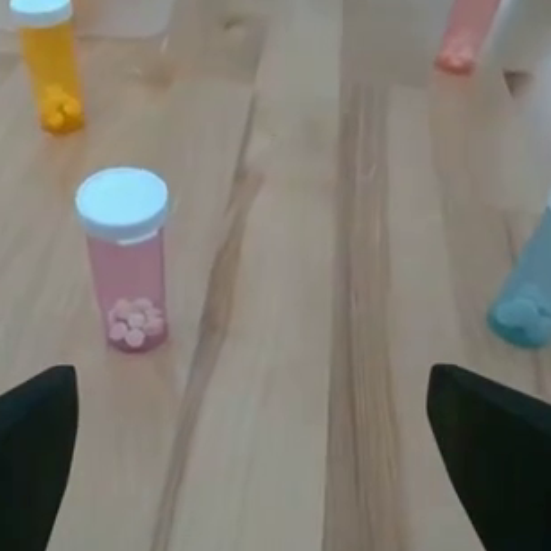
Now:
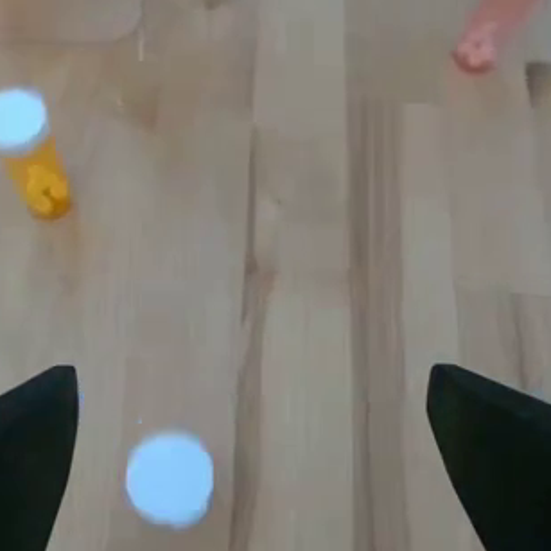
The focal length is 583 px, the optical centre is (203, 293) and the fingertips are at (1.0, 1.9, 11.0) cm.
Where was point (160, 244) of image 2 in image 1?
[156, 157]
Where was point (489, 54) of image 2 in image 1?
[468, 57]
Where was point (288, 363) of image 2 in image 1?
[269, 238]
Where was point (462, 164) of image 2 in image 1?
[446, 125]
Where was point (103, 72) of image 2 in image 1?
[129, 55]
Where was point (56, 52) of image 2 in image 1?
[93, 41]
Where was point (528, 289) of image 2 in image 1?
[516, 208]
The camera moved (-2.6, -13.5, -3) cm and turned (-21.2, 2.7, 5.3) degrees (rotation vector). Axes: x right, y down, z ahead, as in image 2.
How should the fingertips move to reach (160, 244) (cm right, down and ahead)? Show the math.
Same point in image 1: (156, 157)
Lens distortion: small
With the camera's turn undone = (156, 157) rotated by (21.2, -2.7, -5.3) degrees = (91, -99)
Disparity in y = -99 - 244 = -343 px
Pixels from centre = -99 - 293 = -392 px
Depth = (focal length · move down - pixels from centre · move ahead) / disparity = (583 · (-13.5) - (-392) · (-3)) / (-343) = (-7870.5 - 1176) / (-343) = -9046.5 / (-343) = 26.4 cm
Right of the camera = (x - centre x) · depth / focal length = (160 - 203) · 26.4 / 583 = -1.9 cm
Down from the camera = (y - centre y) · depth / focal length = (244 - 293) · 26.4 / 583 = -2.2 cm
Offset = (right, down, depth) - fingertips = (-1.9, -2.2, 26.4) - (1.0, 1.9, 11.0) = (-2.9, -4.1, 15.4) cm
If I closed now, would that point be between the fingertips? no
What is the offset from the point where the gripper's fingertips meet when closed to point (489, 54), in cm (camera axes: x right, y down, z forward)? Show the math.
Same point in image 1: (468, 57)
Lens distortion: small
With the camera's turn undone = (468, 57) rotated by (21.2, -2.7, -5.3) degrees = (463, -277)
Disparity in y = -277 - 54 = -331 px
Pixels from centre = -277 - 293 = -570 px
Depth = (focal length · move down - pixels from centre · move ahead) / disparity = (583 · (-13.5) - (-570) · (-3)) / (-331) = (-7870.5 - 1710) / (-331) = -9580.5 / (-331) = 28.9 cm
Right of the camera ≈ 14.3 cm
Down from the camera ≈ -12.0 cm
Offset = (right, down, depth) - fingertips = (14.3, -12.0, 28.9) - (1.0, 1.9, 11.0) = (13.3, -13.9, 17.9) cm
If I closed now, would that point be between the fingertips? no
